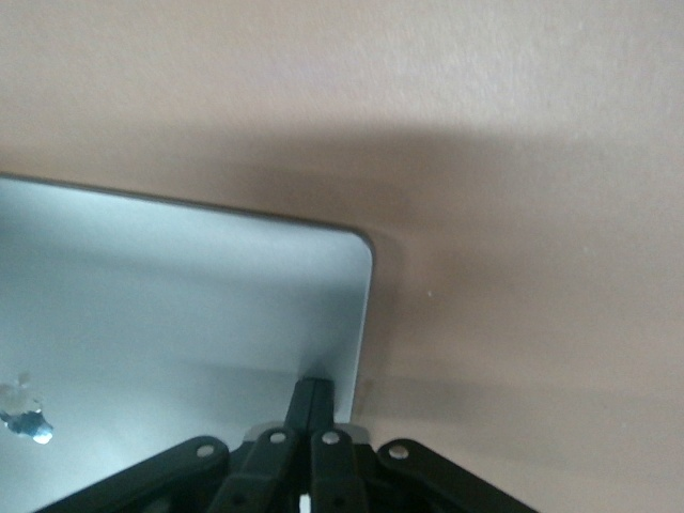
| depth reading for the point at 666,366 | 14.4 cm |
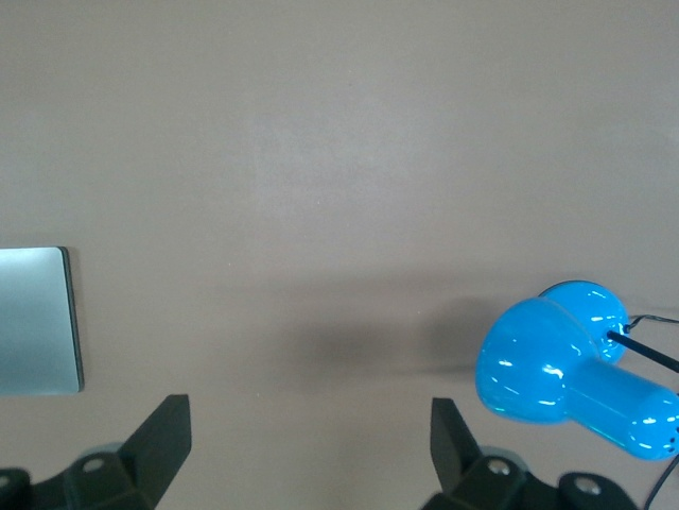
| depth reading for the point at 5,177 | 55.8 cm |
